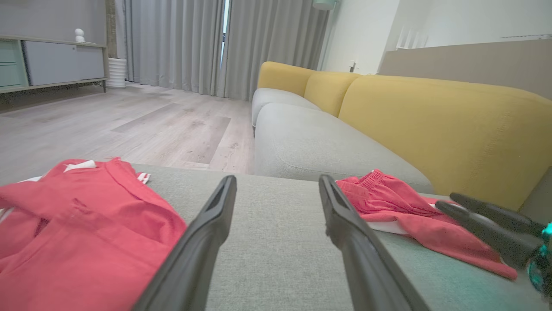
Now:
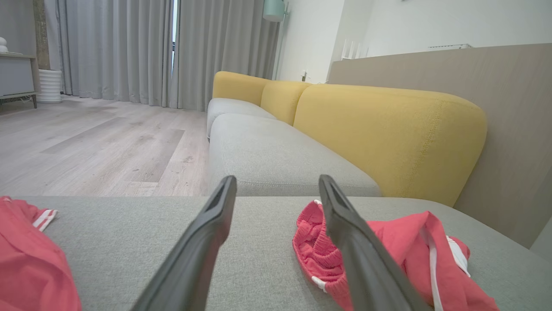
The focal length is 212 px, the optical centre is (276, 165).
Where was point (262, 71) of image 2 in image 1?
[307, 61]
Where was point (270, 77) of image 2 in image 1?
[315, 67]
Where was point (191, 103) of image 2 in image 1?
[236, 92]
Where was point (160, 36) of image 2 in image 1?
[212, 27]
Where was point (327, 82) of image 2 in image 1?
[379, 73]
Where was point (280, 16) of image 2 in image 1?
[330, 4]
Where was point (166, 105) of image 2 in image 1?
[214, 94]
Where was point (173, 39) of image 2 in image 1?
[224, 30]
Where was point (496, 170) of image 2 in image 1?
out of view
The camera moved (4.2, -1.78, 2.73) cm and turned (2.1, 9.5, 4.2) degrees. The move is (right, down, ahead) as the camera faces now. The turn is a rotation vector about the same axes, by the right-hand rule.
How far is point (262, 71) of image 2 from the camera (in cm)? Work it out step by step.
Same point in image 1: (307, 61)
Lens distortion: small
Corrected for the turn = (307, 61) rotated by (-2.1, -9.5, -4.2) degrees = (264, 71)
Parallax in x = 264 - 262 = 2 px, too small to triangulate
Depth by eye ≈ 339.1 cm
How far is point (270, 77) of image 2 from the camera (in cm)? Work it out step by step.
Same point in image 1: (315, 67)
Lens distortion: small
Corrected for the turn = (315, 67) rotated by (-2.1, -9.5, -4.2) degrees = (272, 76)
Parallax in x = 272 - 270 = 2 px, too small to triangulate
Depth by eye ≈ 345.5 cm
